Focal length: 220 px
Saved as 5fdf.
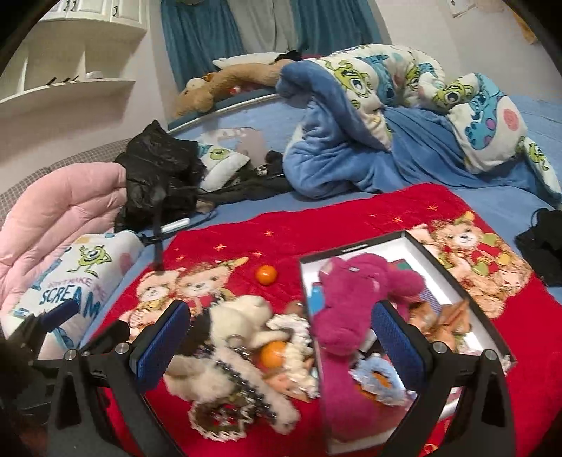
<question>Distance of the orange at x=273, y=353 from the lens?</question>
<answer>about 23.8cm</answer>
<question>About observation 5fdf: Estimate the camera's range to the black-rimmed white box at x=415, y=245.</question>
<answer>about 32.8cm</answer>
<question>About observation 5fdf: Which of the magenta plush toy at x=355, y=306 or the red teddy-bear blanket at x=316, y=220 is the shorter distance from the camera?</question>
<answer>the magenta plush toy</answer>
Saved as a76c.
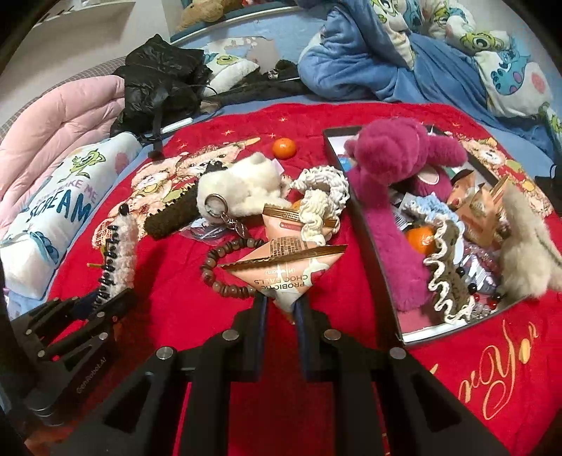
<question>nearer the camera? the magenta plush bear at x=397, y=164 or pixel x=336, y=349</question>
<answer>pixel x=336, y=349</answer>
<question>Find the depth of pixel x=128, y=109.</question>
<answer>about 57.8cm</answer>
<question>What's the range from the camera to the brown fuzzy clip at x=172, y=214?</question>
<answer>about 23.7cm</answer>
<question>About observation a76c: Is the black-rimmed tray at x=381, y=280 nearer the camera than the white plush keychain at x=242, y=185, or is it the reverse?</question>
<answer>the black-rimmed tray</answer>
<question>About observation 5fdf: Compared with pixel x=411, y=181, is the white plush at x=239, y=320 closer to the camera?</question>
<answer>yep</answer>
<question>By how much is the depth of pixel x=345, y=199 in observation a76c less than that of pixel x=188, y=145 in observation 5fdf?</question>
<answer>89.8cm</answer>
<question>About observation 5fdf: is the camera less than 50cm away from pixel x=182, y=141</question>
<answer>nope</answer>
